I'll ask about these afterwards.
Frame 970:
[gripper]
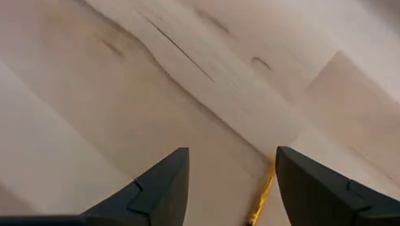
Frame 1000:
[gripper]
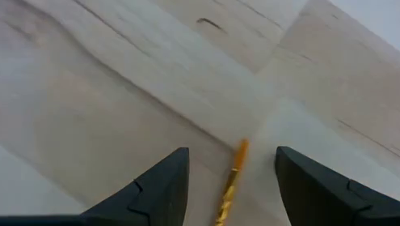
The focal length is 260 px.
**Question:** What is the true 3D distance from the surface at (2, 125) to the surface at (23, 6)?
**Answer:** 5.3 cm

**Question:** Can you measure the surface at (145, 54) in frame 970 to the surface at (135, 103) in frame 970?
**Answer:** 2.7 cm

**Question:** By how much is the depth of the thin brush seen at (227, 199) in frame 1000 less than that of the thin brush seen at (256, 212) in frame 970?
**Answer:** 2.7 cm

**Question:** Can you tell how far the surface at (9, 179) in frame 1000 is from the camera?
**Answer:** 11.8 cm

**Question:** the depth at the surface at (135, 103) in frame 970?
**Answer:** 14.4 cm

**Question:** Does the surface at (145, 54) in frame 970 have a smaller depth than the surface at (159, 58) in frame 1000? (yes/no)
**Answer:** No

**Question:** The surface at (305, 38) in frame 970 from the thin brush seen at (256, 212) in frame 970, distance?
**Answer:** 10.1 cm

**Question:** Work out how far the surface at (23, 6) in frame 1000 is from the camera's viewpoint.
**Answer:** 11.9 cm

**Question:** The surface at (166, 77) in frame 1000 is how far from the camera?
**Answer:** 11.4 cm

